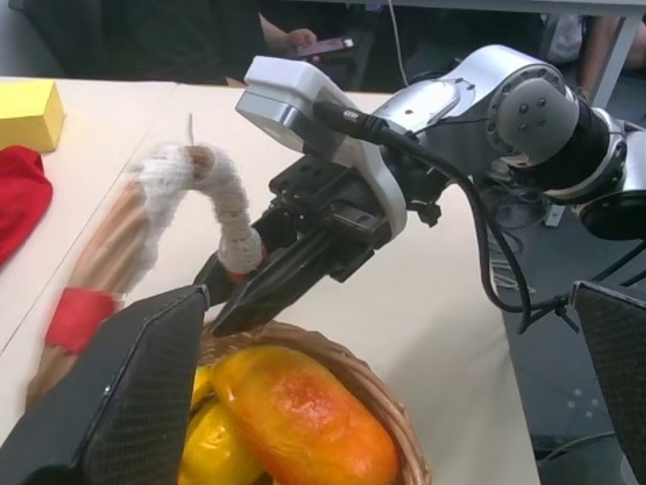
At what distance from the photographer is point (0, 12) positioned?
1.057m

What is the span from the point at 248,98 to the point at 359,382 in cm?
15.0

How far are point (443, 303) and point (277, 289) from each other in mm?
225

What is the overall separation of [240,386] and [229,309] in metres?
0.042

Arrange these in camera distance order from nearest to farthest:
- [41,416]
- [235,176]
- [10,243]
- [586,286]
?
[41,416]
[586,286]
[235,176]
[10,243]

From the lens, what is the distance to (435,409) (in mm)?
375

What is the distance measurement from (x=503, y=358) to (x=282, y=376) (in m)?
0.212

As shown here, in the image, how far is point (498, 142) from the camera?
11.89 inches

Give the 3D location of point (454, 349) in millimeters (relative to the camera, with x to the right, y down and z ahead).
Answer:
(101, 83, 414)

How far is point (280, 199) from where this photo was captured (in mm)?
279

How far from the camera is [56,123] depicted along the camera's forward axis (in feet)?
2.148

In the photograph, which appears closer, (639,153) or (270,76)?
(270,76)

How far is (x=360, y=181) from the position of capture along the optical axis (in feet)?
0.854

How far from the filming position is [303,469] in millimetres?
251

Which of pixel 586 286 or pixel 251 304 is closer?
pixel 586 286

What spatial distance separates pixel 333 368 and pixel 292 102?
0.456 feet

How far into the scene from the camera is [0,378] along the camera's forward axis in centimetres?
39.8

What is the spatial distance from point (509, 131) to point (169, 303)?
25.5cm

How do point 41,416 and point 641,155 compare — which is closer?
point 41,416

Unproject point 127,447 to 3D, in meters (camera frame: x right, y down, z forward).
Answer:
(-0.023, 0.025, 0.064)

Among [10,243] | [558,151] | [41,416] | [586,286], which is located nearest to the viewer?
[41,416]

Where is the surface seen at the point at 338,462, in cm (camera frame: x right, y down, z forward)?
(0.7, 10.3, 24.7)

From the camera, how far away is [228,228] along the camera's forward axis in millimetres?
252
